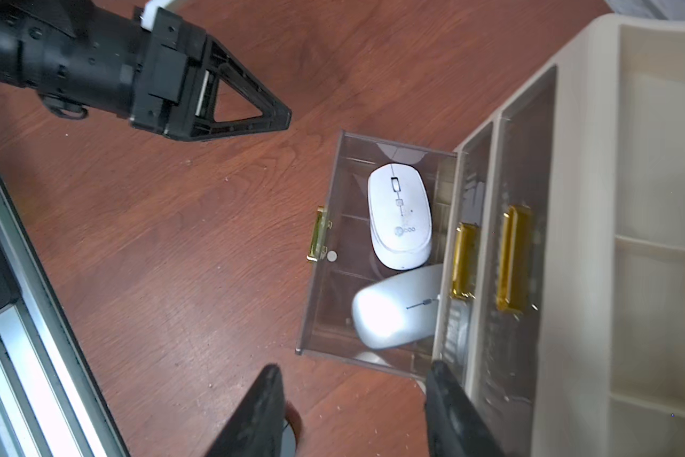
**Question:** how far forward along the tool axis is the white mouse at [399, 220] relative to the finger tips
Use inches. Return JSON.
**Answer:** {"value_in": 9.1}

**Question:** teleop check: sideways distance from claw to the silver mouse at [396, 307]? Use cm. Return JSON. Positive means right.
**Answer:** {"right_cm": 2.9}

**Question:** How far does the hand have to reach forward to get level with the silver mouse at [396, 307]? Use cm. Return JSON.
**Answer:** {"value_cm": 18.8}

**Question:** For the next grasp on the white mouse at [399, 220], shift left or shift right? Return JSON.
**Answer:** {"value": "right"}

